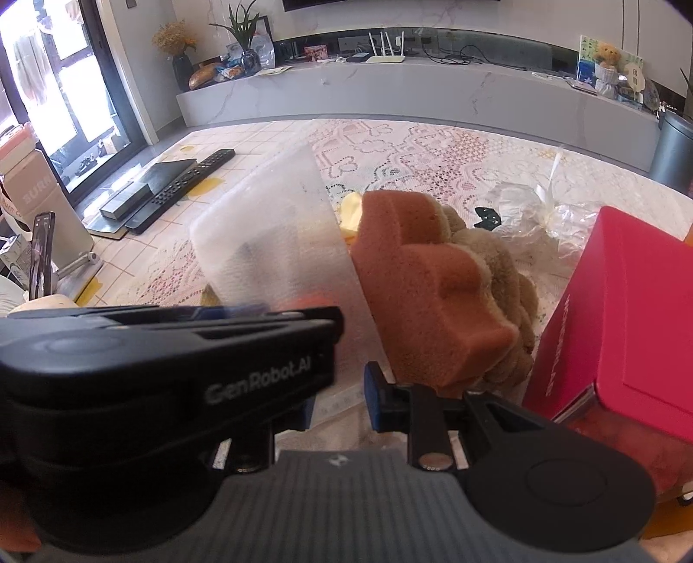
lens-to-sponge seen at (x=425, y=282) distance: 0.130 m
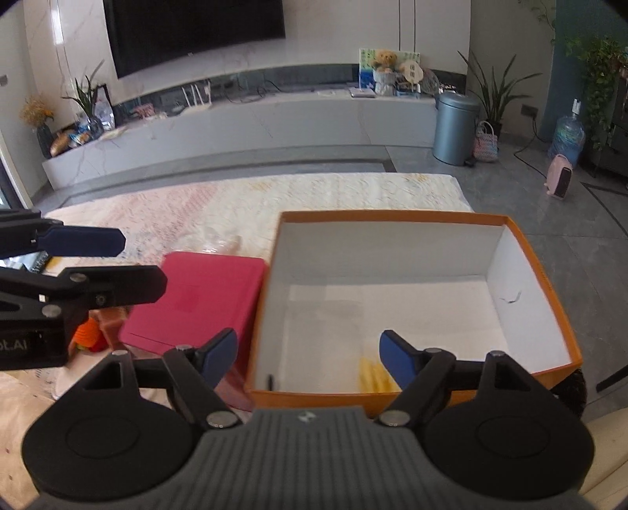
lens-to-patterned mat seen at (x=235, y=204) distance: 0.545 m
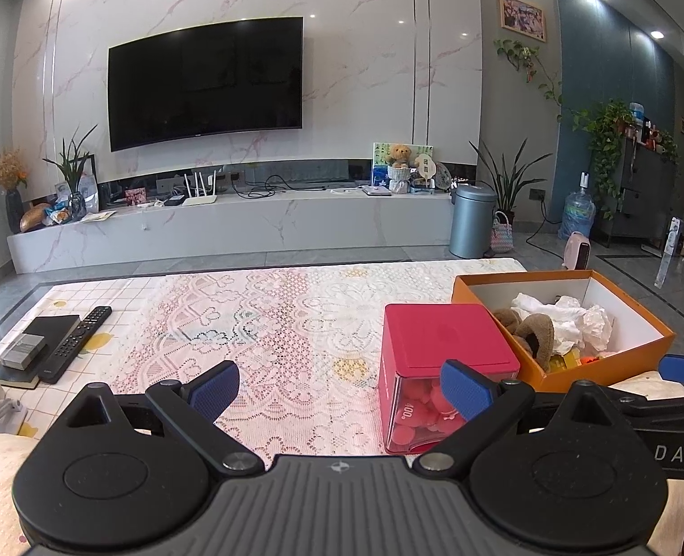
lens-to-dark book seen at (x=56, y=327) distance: 0.445 m
